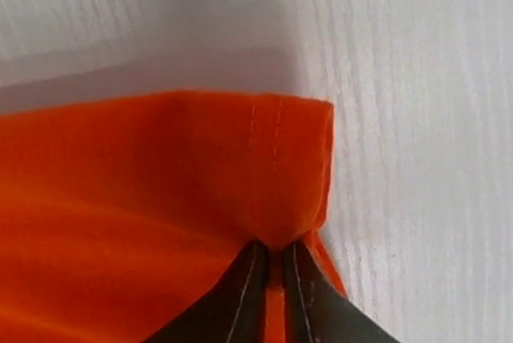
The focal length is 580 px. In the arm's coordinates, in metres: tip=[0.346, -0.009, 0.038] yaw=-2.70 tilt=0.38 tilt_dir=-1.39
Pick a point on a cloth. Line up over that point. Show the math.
Cloth: at (65, 228)
Spot straight below the gripper: (271, 248)
Offset right in the image: about -0.055 m
Offset up in the image: about 0.003 m
Image right, in the arm's axes = (cos(yaw), sin(yaw)) = (cos(-2.70), sin(-2.70)) = (-0.904, -0.427)
Image up, in the arm's axes = (-sin(yaw), cos(yaw)) = (0.427, -0.904)
Move = offset right * image right + offset up * image up = -0.055 * (-0.904, -0.427) + 0.003 * (0.427, -0.904) = (0.051, 0.021) m
Goal = tip + move = (0.346, -0.009) + (0.051, 0.021) = (0.397, 0.012) m
Distance to move = sqrt(0.051^2 + 0.021^2) = 0.055 m
Lined up before the move (within 0.02 m)? 0.055 >= 0.02, so no
